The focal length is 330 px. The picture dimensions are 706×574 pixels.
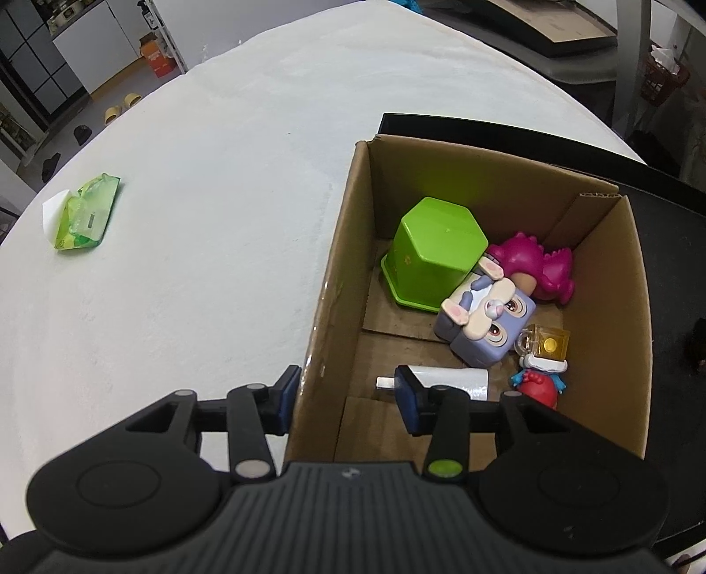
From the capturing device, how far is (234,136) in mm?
318

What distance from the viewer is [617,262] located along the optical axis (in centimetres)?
12.7

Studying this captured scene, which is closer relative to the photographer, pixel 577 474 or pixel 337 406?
pixel 577 474

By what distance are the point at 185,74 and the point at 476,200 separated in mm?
553

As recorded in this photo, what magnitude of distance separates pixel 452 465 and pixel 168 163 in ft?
1.313

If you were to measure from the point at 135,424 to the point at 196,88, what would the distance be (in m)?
0.507

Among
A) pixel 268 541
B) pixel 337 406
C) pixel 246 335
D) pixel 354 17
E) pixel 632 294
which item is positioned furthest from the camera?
pixel 354 17

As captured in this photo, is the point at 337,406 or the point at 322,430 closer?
the point at 322,430

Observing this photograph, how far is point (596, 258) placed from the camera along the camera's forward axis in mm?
149

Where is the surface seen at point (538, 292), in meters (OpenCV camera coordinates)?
(0.115, -0.001, 0.178)

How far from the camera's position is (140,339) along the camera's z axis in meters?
0.235

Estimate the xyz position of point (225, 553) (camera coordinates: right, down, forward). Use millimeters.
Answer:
(-19, 40, 36)

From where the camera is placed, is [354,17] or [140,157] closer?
[140,157]

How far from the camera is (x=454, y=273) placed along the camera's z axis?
0.522 feet

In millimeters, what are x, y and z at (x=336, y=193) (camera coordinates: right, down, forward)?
(-11, -82, 259)

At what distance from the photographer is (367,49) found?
356mm

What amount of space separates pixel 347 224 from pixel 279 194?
0.517ft

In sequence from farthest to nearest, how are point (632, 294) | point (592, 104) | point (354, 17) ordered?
point (592, 104), point (354, 17), point (632, 294)

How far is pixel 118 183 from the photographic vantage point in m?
0.325

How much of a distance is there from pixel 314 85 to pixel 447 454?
397 millimetres

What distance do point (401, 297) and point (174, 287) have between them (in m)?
0.186

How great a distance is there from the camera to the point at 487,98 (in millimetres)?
286

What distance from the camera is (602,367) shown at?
0.128 m
